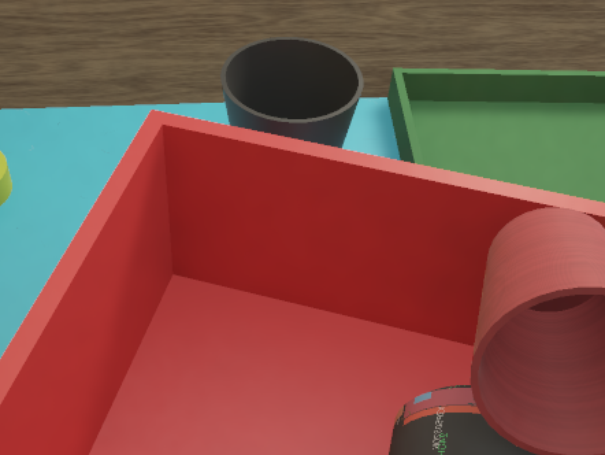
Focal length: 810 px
### please estimate depth for the cup at (292,89)
about 549 mm

### How far does the camera sit from the spot at pixel (429,448)?
about 343 mm

### I'd like the distance from the camera to the spot at pixel (567,378).
about 361 mm

### What depth would a depth sensor at the camera report for the spot at pixel (166,374)?
about 442 mm

### How far into the scene is the spot at pixel (178,391), counting from the camera?
about 435 mm

